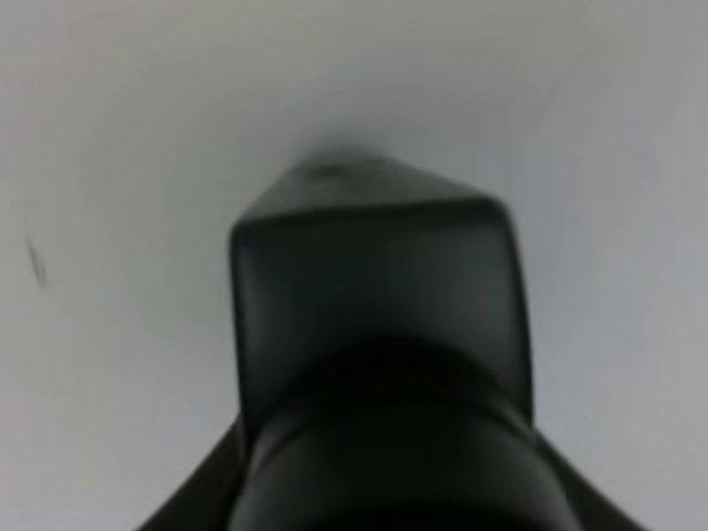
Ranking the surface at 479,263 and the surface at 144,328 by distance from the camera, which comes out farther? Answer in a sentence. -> Of the pair the surface at 479,263 and the surface at 144,328, the one farther out is the surface at 144,328.
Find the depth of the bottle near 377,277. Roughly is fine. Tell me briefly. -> The depth of the bottle near 377,277 is 3 inches.
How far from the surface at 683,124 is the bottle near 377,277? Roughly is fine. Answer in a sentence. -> Taking depth into account, the bottle near 377,277 and the surface at 683,124 are 5 inches apart.
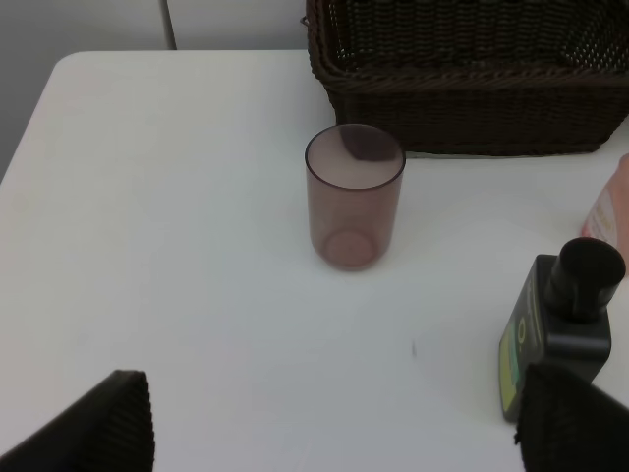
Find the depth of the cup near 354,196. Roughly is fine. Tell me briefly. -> The depth of the cup near 354,196 is 16 inches.
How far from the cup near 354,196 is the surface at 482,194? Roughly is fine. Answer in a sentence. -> Taking depth into account, the surface at 482,194 and the cup near 354,196 are 7 inches apart.
